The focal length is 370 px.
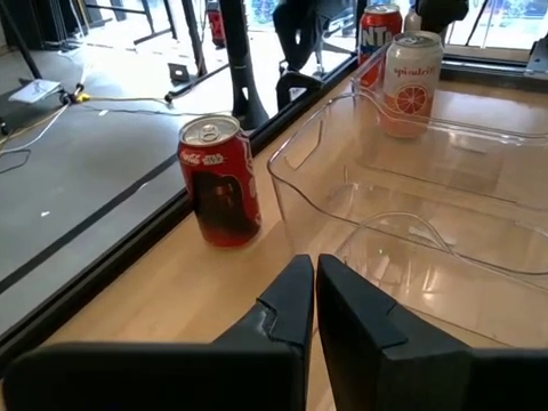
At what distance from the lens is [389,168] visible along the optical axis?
450 mm

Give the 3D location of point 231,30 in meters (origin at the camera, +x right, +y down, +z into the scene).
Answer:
(-0.240, -0.983, 2.074)

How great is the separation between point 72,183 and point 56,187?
0.303 feet

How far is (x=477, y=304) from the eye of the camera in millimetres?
303

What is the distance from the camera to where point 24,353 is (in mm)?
302

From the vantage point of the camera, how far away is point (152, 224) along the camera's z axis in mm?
392

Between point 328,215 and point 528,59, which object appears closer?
point 328,215

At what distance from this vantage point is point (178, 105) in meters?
2.891

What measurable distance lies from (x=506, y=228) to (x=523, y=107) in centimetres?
28.6

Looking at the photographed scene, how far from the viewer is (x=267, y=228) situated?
1.295 feet

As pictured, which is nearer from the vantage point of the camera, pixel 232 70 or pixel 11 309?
pixel 11 309

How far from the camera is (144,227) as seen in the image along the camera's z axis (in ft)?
1.275

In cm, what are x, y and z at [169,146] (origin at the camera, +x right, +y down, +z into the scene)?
(-68.1, -38.3, 240.8)

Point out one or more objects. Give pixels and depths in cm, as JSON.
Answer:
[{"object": "red can", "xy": [222, 179], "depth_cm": 32.2}]

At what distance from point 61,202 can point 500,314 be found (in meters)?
2.213

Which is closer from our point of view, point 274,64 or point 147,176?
point 147,176

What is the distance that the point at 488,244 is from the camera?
353 mm

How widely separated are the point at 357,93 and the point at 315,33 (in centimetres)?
239.2
